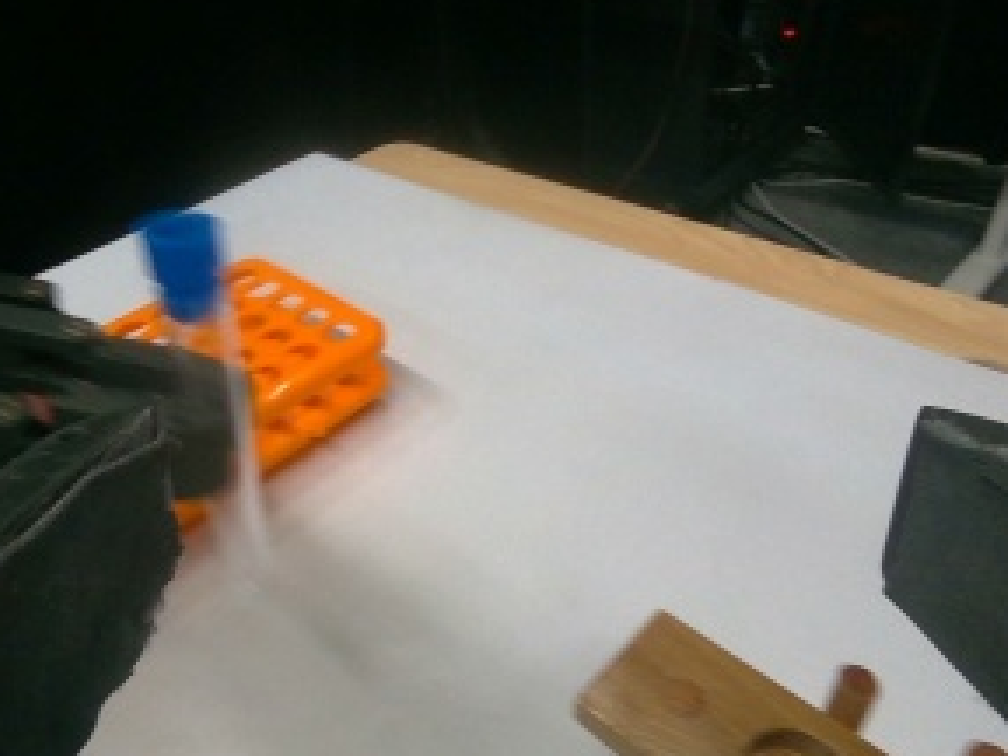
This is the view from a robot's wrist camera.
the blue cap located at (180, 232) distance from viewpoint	0.155 meters
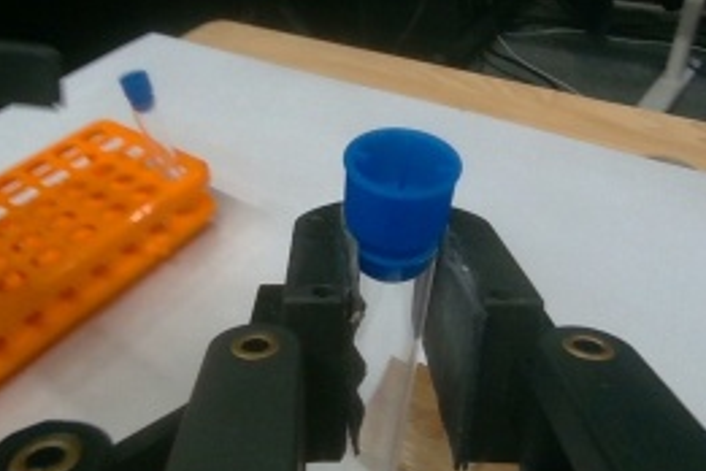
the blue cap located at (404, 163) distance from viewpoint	0.071 meters
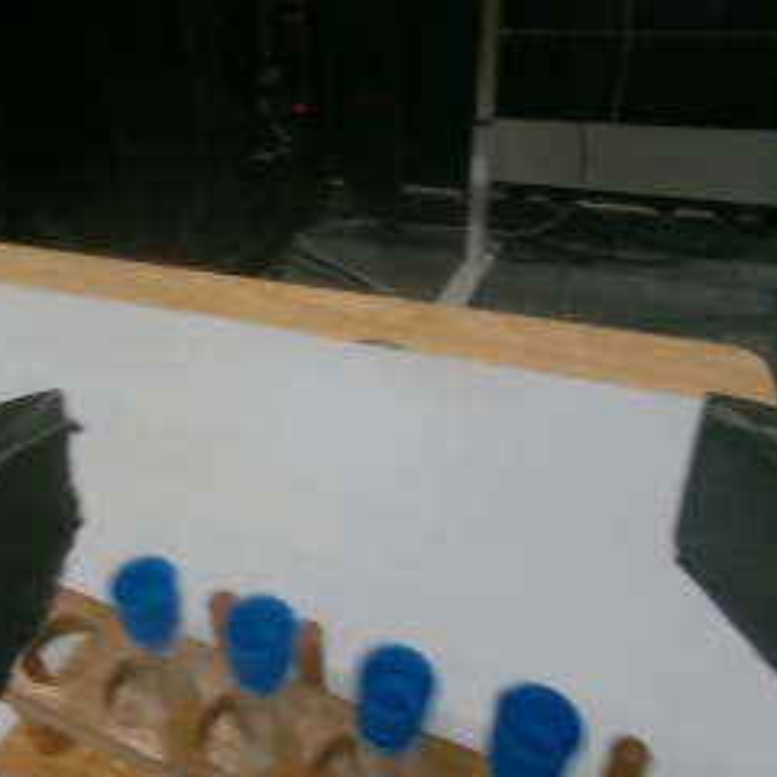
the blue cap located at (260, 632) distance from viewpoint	0.151 meters
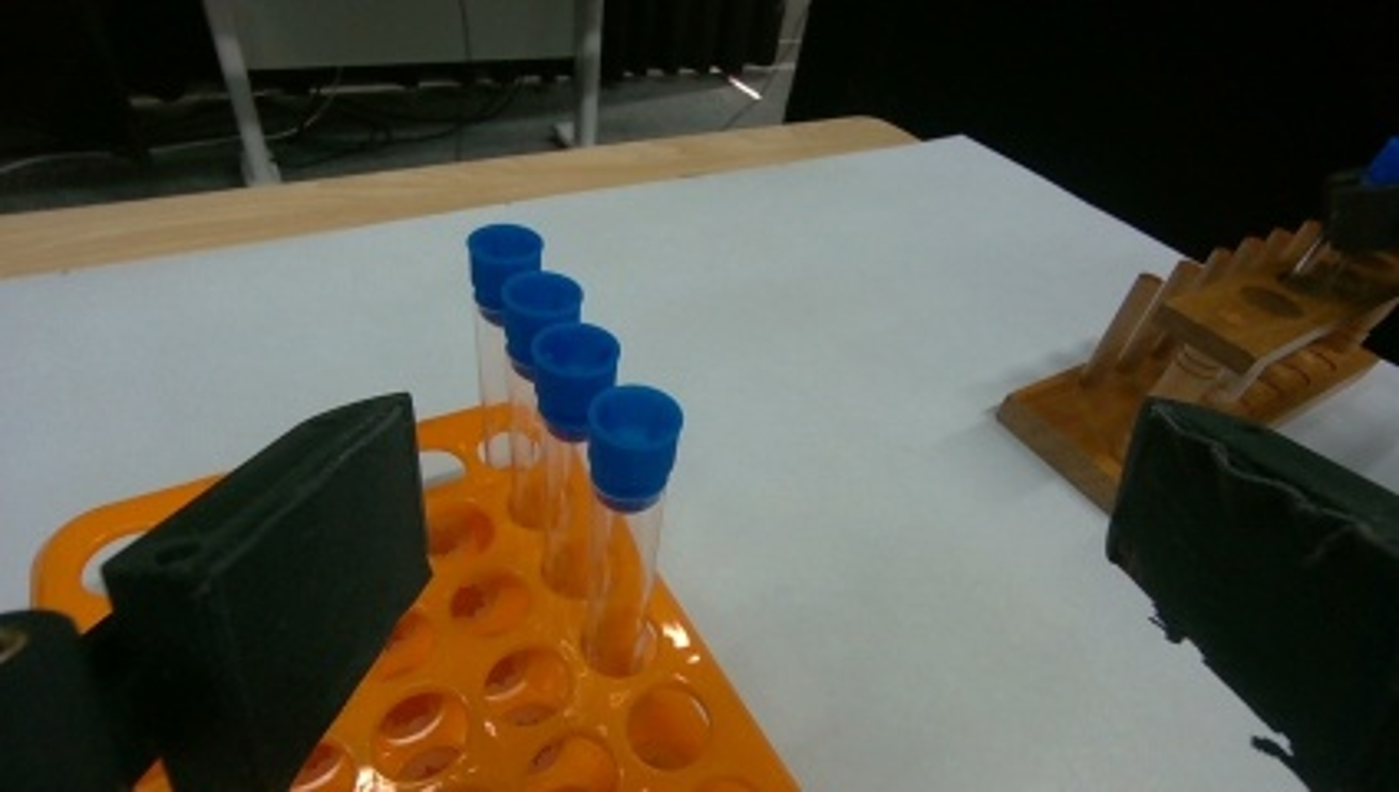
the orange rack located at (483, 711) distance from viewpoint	0.150 meters
